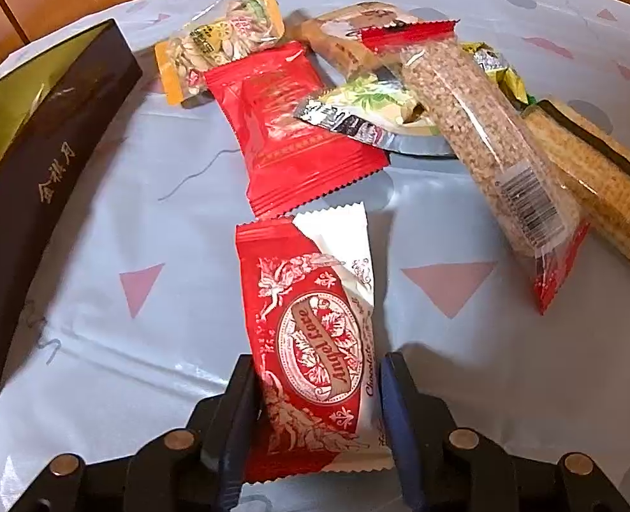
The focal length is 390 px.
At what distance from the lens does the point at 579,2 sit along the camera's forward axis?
9.57 inches

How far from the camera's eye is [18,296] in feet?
0.522

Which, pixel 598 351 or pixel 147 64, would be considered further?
pixel 147 64

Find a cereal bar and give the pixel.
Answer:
[488,149]

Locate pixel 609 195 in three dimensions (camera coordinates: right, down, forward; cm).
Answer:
(11.9, -2.5, 12.4)

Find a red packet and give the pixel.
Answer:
[284,130]

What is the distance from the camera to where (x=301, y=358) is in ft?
0.358

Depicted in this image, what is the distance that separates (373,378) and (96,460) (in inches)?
4.31

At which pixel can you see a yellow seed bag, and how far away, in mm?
(220, 41), 214 mm

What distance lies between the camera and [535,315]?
0.401 feet

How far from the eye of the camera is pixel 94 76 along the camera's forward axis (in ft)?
0.693

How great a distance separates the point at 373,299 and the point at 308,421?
0.152 feet

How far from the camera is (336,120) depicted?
15.9cm

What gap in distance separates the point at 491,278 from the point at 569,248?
3.3 centimetres

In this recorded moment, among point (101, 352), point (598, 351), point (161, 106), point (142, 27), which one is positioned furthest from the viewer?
point (142, 27)

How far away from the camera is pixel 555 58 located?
7.86 inches

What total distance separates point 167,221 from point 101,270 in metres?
0.040

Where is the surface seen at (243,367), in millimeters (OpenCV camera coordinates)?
(-21, 32, 110)

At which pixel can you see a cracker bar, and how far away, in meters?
[609, 187], 0.127 meters

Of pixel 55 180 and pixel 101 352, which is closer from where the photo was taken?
pixel 101 352

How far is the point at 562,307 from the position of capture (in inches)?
4.81
